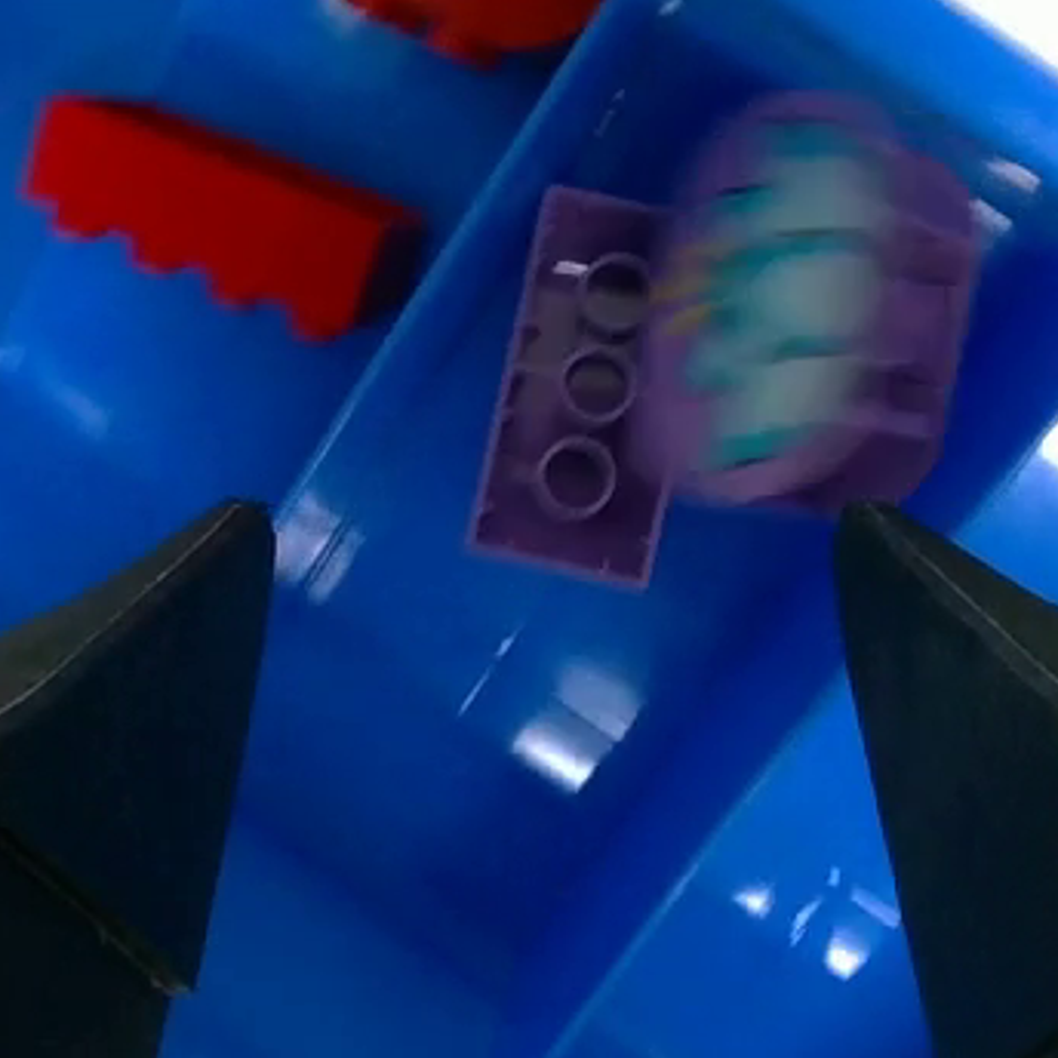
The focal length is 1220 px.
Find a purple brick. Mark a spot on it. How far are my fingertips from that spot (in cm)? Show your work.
Where the fingertips would meet: at (550, 526), depth ≈ 14.9 cm
Purple brick: at (567, 502), depth ≈ 21.2 cm
Forward = object depth - fingertip depth = 21.2 - 14.9 = 6.3 cm
Right of the fingertips ≈ 0.2 cm
Down from the fingertips ≈ 0.5 cm
Straight-line distance = √(forward² + right² + down²) = √(6.3² + 0.2² + 0.5²) = 6.3 cm
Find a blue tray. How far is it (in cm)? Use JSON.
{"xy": [561, 825], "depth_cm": 24.4}
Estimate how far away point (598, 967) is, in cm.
19.1
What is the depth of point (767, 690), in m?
0.20
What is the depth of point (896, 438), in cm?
18.4
